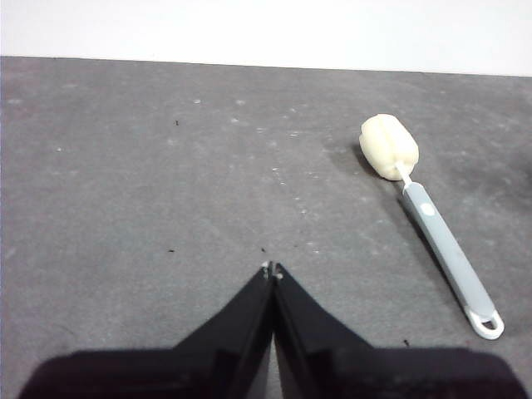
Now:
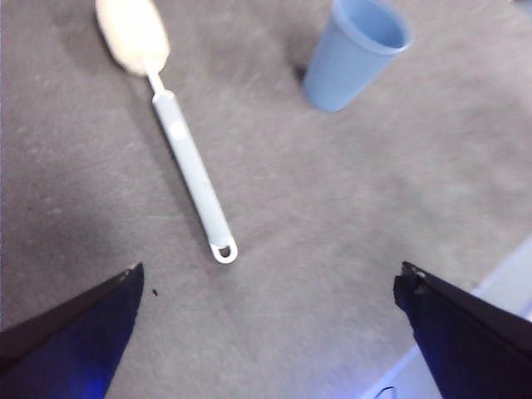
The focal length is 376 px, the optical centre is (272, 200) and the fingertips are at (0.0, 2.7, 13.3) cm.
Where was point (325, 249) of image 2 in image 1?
out of view
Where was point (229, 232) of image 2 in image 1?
[491, 303]
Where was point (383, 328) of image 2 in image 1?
out of view
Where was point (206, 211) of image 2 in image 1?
[461, 277]
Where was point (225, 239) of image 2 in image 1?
[487, 310]
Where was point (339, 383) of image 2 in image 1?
out of view
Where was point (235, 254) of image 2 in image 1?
[501, 330]
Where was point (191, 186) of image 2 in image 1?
[442, 254]
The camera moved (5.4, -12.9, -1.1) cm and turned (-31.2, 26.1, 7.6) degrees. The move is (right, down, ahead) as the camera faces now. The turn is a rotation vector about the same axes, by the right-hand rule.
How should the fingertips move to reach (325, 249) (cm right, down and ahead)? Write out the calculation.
Same point in image 1: out of view, so can't triangulate
Depth by eye ≈ 35.5 cm
Right of the camera = (x - centre x) * depth / focal length = (325 - 272) * 35.5 / 376 = 5.0 cm
Down from the camera = (y - centre y) * depth / focal length = (249 - 200) * 35.5 / 376 = 4.6 cm
From the fingertips = (right, down, depth) - fingertips = (5.0, 4.6, 35.5) - (0.0, 2.7, 13.3) = (5.0, 1.9, 22.2) cm
Is that point where the fingertips would close? no
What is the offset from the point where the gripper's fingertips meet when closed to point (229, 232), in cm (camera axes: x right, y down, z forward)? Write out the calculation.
Same point in image 1: (491, 303)
Lens distortion: small
Without the rotation = (491, 303) rotated by (31.2, -26.1, -7.6) degrees = (295, 74)
Parallax in y = 74 - 232 = -158 px
Pixels from centre = 74 - 200 = -126 px
Depth = (focal length * move down - pixels from centre * move ahead) / parallax = (376 * (-12.9) - (-126) * (-1.1)) / (-158) = (-4850.4 - 138.6) / (-158) = -4989 / (-158) = 31.6 cm
Right of the camera = (x - centre x) * depth / focal length = (229 - 272) * 31.6 / 376 = -3.6 cm
Down from the camera = (y - centre y) * depth / focal length = (232 - 200) * 31.6 / 376 = 2.7 cm
From the fingertips = (right, down, depth) - fingertips = (-3.6, 2.7, 31.6) - (0.0, 2.7, 13.3) = (-3.6, 0.0, 18.3) cm
Is that point where the fingertips would close? no
